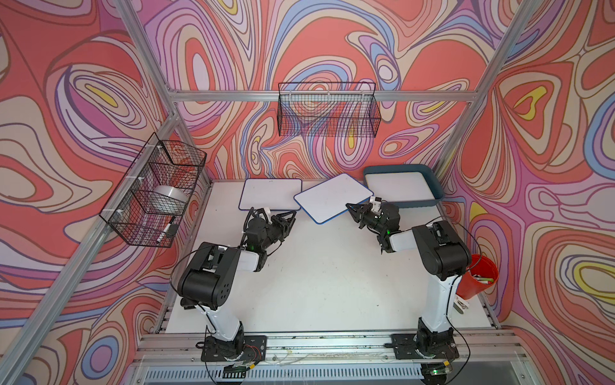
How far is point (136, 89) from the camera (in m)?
0.764
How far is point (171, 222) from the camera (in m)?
0.751
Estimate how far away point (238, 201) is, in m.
1.141
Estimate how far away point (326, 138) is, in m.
1.089
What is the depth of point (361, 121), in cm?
103.2
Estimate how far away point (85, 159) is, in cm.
58.2
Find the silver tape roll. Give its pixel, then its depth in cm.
(172, 199), 70.8 cm
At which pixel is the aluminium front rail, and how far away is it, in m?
(153, 350), 0.759 m
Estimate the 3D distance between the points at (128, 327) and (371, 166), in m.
1.151
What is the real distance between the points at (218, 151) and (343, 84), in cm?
64.5
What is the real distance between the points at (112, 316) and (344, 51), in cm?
108.8
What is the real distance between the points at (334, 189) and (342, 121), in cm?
30.0
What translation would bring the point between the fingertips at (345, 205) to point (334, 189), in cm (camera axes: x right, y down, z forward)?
-3.3, -6.9, 9.5
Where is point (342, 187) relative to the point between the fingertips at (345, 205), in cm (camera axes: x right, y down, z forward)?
0.1, -8.1, 10.0
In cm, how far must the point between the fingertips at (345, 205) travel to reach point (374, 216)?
13.6
